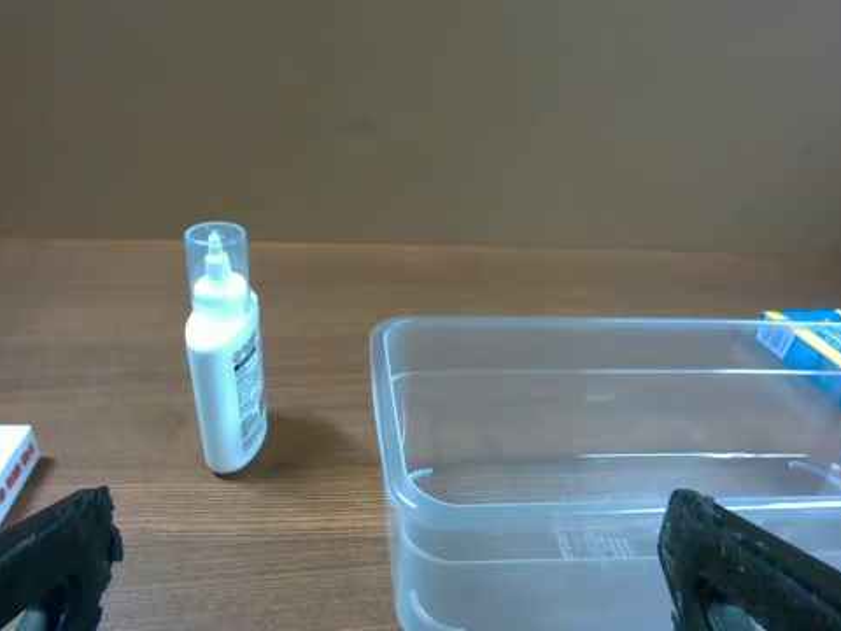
(1) In a 1x2 grid whose cells are indexed by decreasing x, which cell contains the container at pixel (556, 418), column 1 or column 0?
Solution: column 0
(2) In a 1x2 grid whose cells are indexed by increasing x, which cell contains the small white bottle at pixel (221, 330), column 1 or column 0?
Solution: column 0
